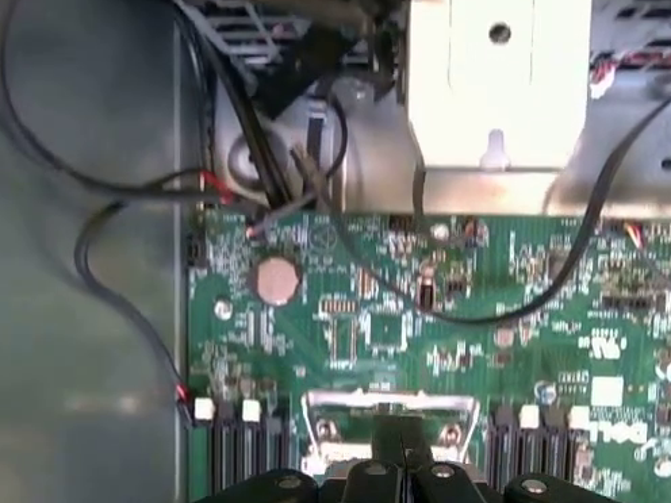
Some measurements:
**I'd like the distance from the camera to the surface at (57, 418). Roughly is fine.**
152 mm

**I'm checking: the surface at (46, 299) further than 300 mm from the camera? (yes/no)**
no

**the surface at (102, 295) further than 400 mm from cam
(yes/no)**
no

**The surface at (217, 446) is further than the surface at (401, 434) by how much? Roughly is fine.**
102 mm

